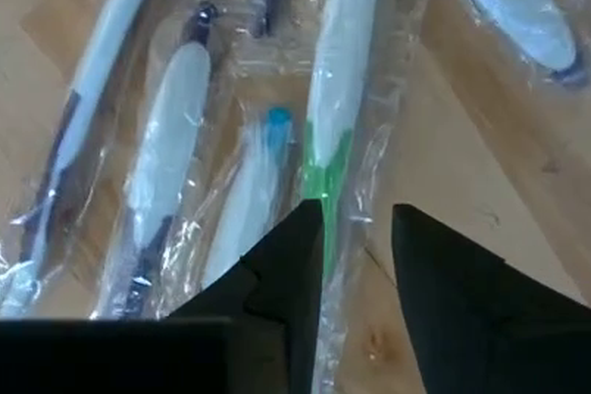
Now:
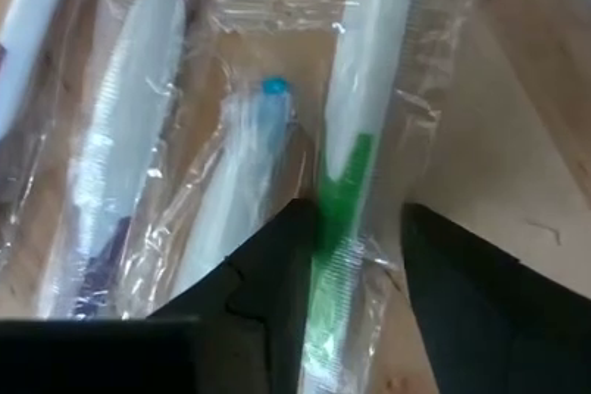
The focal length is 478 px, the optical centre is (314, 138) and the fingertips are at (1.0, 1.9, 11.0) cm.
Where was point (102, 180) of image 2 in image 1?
[150, 188]
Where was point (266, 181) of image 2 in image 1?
[275, 186]
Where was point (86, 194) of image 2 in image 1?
[138, 200]
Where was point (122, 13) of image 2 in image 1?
[164, 65]
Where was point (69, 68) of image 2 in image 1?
[125, 109]
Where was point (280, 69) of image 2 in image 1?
[282, 103]
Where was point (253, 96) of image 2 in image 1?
[263, 123]
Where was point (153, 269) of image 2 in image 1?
[188, 257]
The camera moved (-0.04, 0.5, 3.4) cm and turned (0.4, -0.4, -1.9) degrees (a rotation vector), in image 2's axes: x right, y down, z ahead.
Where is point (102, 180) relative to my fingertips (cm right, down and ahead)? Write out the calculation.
Same point in image 1: (150, 188)
Lens distortion: small
With the camera's turn undone = (150, 188) rotated by (-0.4, 0.4, 1.9) degrees = (152, 186)
Shift in x = 152 − 102 = 50 px
Pixels from centre = 152 − 314 = -162 px
Depth = (focal length × move right − pixels from centre × move ahead) / shift = (478 × (-0.04) − (-162) × 3.4) / 50 = (-19.12 − (-550.8)) / 50 = 531.68 / 50 = 10.6 cm
Right of the camera = (x − centre x) × depth / focal length = (102 − 314) × 10.6 / 478 = -4.7 cm
Down from the camera = (y − centre y) × depth / focal length = (180 − 138) × 10.6 / 478 = 0.9 cm
From the fingertips = (right, down, depth) − fingertips = (-4.7, 0.9, 10.6) − (1.0, 1.9, 11.0) = (-5.7, -1.0, -0.4) cm
Between the fingers? no
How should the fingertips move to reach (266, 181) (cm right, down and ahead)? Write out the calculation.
Same point in image 1: (275, 186)
Lens distortion: small
With the camera's turn undone = (275, 186) rotated by (-0.4, 0.4, 1.9) degrees = (277, 188)
Shift in x = 277 − 266 = 11 px
Pixels from centre = 277 − 314 = -37 px
Depth = (focal length × move right − pixels from centre × move ahead) / shift = (478 × (-0.04) − (-37) × 3.4) / 11 = (-19.12 − (-125.8)) / 11 = 106.68 / 11 = 9.7 cm
Right of the camera = (x − centre x) × depth / focal length = (266 − 314) × 9.7 / 478 = -1.0 cm
Down from the camera = (y − centre y) × depth / focal length = (181 − 138) × 9.7 / 478 = 0.9 cm
From the fingertips = (right, down, depth) − fingertips = (-1.0, 0.9, 9.7) − (1.0, 1.9, 11.0) = (-2.0, -1.0, -1.3) cm
Between the fingers? maybe
